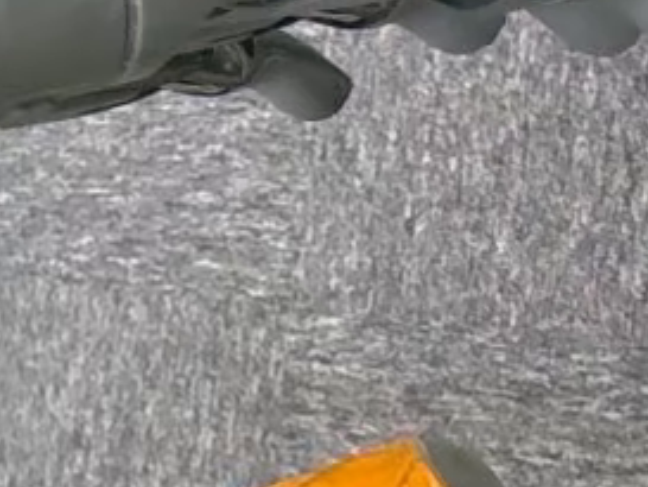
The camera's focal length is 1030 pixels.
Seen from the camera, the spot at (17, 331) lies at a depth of 110.4 cm.
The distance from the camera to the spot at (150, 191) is 101.4 cm.
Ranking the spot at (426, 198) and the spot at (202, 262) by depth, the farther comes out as the spot at (202, 262).
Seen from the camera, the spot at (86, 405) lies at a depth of 103.3 cm.
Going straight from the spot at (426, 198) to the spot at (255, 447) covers 26.7 cm.
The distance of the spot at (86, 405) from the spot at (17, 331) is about 12.8 cm.
